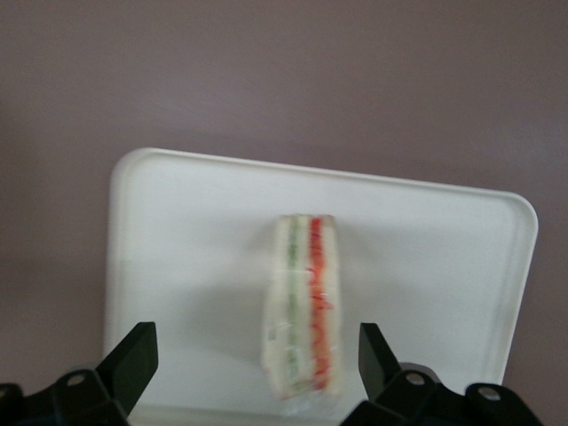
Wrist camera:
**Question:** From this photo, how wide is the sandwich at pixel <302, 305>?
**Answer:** I'd estimate 64 millimeters.

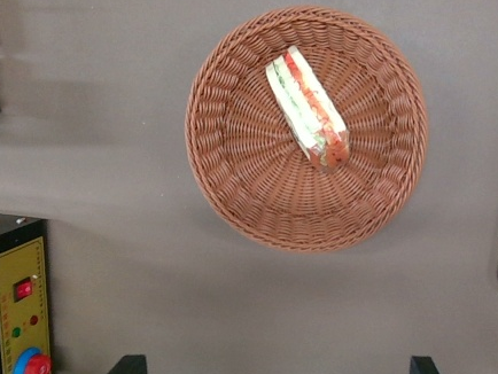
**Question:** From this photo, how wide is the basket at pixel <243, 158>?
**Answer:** I'd estimate 288 millimeters.

